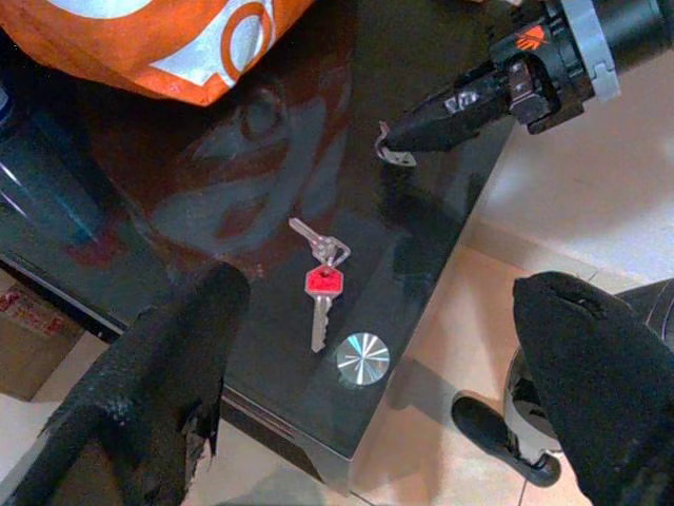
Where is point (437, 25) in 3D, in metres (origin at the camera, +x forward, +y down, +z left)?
(0.348, -0.187, -0.080)

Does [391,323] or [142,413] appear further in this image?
[391,323]

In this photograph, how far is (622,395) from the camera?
6.7 centimetres

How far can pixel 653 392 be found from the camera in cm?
6.2

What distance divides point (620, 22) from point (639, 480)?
0.607ft

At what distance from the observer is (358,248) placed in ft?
0.84

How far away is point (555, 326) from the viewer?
0.280ft

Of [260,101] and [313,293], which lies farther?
[260,101]

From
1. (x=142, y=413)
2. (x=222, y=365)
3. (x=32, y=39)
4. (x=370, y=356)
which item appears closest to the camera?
(x=142, y=413)

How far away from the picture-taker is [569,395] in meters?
0.08

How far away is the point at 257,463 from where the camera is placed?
688mm

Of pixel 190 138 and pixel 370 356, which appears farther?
pixel 190 138

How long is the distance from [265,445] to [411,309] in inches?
22.30

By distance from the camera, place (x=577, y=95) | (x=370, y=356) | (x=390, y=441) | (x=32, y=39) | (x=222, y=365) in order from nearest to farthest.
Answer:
(x=222, y=365), (x=577, y=95), (x=370, y=356), (x=32, y=39), (x=390, y=441)

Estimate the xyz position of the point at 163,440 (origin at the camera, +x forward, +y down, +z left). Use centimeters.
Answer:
(6.6, 2.9, 2.7)

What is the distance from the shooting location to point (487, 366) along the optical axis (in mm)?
746

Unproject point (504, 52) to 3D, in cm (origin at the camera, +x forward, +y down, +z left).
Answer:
(19.3, -9.2, -7.5)

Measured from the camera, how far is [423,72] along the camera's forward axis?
32.1 centimetres

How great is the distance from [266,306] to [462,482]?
57.5 cm

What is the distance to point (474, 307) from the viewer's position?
0.80 m

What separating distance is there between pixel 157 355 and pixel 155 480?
0.02 metres

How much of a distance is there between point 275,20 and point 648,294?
339mm

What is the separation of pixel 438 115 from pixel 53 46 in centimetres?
26.8
